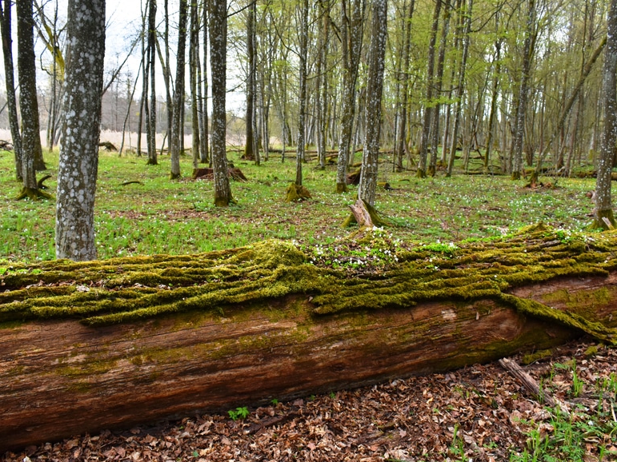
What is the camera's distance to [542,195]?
16459 millimetres

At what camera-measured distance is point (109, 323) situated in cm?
327

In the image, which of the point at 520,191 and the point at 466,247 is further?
the point at 520,191

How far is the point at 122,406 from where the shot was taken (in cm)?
322

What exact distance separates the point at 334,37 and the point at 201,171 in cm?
2084

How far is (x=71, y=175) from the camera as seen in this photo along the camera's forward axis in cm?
581

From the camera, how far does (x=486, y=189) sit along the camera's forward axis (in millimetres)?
18491

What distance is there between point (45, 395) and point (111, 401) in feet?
1.59

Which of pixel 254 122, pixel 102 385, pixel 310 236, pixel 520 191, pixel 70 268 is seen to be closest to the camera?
pixel 102 385

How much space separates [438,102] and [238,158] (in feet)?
54.4

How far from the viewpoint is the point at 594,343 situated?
4.58 m

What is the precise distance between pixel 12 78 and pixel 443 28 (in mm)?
21046

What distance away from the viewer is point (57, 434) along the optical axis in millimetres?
3118

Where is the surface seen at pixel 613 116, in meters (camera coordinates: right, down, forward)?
(7.51, -2.84, 9.49)

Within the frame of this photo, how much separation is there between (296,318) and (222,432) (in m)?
1.17

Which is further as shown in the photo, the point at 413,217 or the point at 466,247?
the point at 413,217

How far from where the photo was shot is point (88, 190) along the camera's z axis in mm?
5988

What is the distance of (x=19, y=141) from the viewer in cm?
1556

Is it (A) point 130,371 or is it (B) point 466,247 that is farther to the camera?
(B) point 466,247

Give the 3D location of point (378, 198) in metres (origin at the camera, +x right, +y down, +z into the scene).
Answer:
(2.77, -1.29, 15.14)

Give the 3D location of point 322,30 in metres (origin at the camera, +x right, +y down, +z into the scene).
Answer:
(0.93, -14.00, 26.65)

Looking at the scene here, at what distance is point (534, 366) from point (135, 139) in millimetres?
63153

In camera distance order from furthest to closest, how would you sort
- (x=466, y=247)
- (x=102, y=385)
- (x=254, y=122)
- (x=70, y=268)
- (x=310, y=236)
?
(x=254, y=122), (x=310, y=236), (x=466, y=247), (x=70, y=268), (x=102, y=385)
